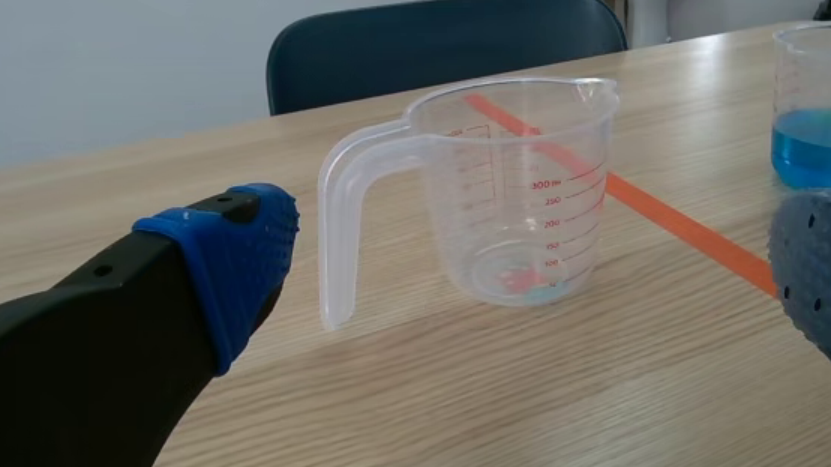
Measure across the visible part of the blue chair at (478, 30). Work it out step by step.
True span ≈ 42.9 cm
Edges: (266, 70), (608, 7)
Span in the image = √((608 - 266)² + (70 - 7)²) = 348 px
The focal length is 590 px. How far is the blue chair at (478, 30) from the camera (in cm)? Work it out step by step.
Depth = focal length · true span / span in the image = 590 · 42.9 / 348 = 72.7 cm
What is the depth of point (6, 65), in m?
1.243
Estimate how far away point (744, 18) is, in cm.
225.9
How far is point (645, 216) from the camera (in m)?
0.339
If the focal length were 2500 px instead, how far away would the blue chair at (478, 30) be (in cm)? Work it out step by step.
Depth = focal length · true span / span in the image = 2500 · 42.9 / 348 = 308.2 cm
